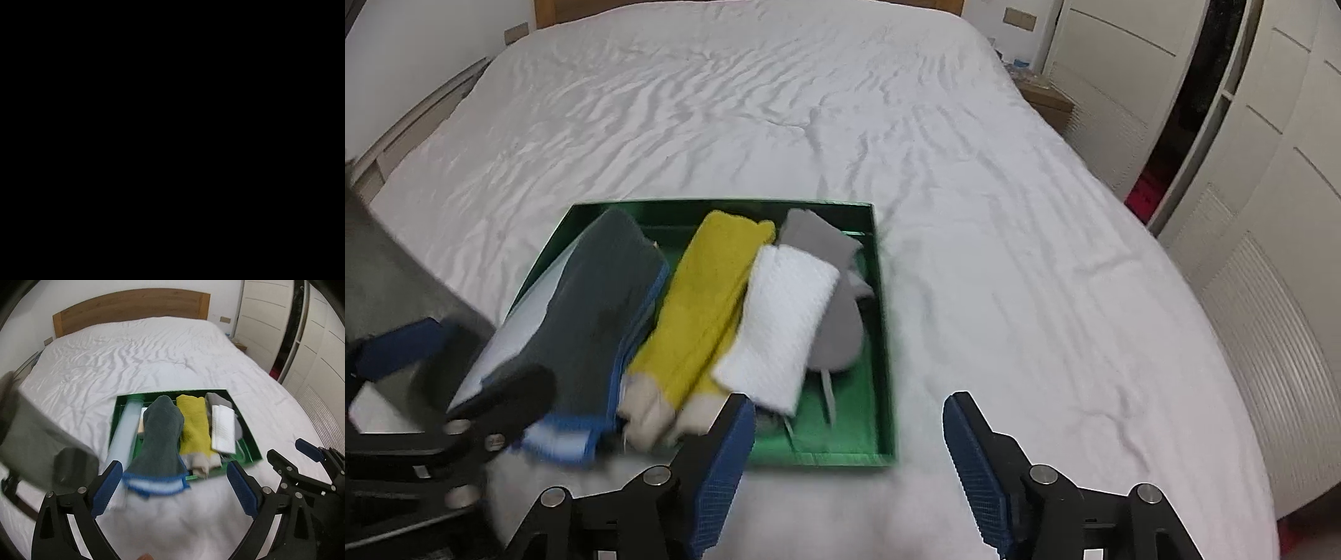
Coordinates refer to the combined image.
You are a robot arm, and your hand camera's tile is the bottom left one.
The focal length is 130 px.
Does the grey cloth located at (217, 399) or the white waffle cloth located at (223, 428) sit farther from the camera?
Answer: The grey cloth is further.
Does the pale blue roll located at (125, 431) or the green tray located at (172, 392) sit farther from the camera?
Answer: The green tray is further.
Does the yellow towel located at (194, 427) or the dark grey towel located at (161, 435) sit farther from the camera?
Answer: The yellow towel is further.
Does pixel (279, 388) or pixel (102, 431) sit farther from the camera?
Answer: Pixel (279, 388) is further.
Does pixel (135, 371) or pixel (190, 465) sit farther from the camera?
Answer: Pixel (135, 371) is further.
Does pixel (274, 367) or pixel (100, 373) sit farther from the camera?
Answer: Pixel (274, 367) is further.
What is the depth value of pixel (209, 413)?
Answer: Depth: 27 cm.
